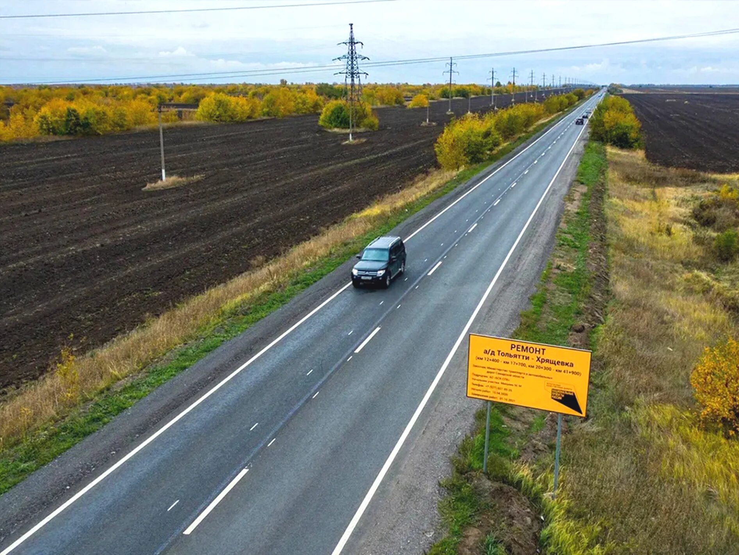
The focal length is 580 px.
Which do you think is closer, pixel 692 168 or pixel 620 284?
pixel 620 284

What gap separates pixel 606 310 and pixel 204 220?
27036 mm

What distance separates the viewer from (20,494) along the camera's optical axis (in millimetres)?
12271

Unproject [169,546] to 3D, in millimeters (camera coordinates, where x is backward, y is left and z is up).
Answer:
(-10835, 3767, -5057)

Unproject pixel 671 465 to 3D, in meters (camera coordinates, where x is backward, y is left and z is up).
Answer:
(-13.49, -7.07, -4.41)

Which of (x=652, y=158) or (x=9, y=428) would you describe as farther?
(x=652, y=158)

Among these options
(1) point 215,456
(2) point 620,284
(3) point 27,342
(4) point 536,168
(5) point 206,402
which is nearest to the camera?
(1) point 215,456

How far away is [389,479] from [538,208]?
99.8ft

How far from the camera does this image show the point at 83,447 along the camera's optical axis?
1399 cm

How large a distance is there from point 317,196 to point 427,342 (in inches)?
1166

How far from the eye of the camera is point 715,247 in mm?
32631

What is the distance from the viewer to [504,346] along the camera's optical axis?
1206cm

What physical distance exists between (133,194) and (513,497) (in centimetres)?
4428

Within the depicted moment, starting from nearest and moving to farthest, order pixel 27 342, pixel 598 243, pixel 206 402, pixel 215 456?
1. pixel 215 456
2. pixel 206 402
3. pixel 27 342
4. pixel 598 243

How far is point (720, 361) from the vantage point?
50.8ft

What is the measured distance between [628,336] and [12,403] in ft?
65.1

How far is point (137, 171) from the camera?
58148mm

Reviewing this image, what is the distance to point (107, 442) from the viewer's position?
1416 cm

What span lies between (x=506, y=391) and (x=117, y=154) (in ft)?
223

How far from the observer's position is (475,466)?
511 inches

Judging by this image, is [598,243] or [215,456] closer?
[215,456]

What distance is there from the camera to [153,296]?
25716 millimetres

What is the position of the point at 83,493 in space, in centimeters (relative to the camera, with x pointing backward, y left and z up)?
(-1236, 615, -463)
